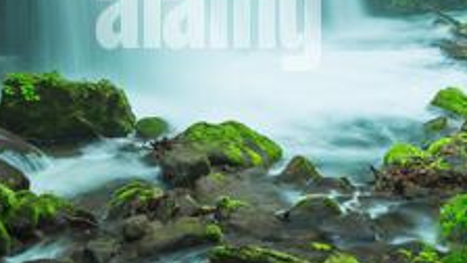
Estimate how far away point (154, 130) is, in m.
7.875
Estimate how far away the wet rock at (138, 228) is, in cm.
502.3
